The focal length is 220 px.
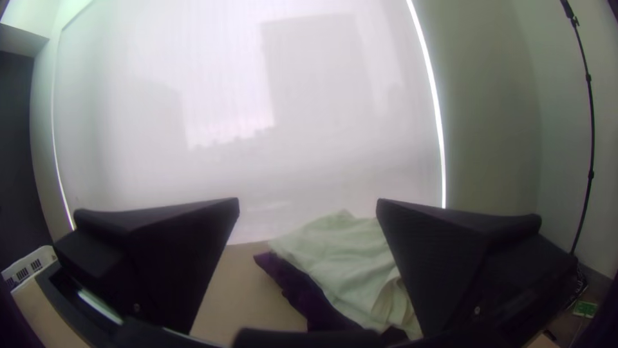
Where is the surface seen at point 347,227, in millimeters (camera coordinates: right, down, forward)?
(68, 141, 369)

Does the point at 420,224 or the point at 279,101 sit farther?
the point at 279,101

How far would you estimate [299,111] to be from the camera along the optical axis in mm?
678

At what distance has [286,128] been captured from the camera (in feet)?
2.220

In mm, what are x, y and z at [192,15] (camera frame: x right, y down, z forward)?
(-427, -480, 616)

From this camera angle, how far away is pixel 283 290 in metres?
0.321

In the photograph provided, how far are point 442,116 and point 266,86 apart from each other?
25.48 inches

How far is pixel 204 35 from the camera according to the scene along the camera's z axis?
629 mm

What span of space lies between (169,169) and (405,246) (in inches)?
30.27

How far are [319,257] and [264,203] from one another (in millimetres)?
407

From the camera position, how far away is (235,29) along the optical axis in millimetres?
641

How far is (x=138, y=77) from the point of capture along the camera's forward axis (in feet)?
1.996

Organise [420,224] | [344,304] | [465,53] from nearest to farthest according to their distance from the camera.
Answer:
1. [420,224]
2. [344,304]
3. [465,53]

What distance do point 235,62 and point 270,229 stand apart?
555 millimetres

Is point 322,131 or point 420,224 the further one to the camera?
point 322,131

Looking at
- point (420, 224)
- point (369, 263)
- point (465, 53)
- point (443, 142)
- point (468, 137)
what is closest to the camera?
point (420, 224)

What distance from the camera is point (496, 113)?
0.487 meters

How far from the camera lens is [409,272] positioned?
7.2cm

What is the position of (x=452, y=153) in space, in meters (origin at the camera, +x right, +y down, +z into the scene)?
(0.551, 0.023, 0.727)

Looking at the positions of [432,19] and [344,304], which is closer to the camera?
[344,304]

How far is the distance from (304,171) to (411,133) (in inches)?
15.44

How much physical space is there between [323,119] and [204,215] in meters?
0.633

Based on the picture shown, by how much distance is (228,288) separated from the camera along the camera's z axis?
0.363 meters
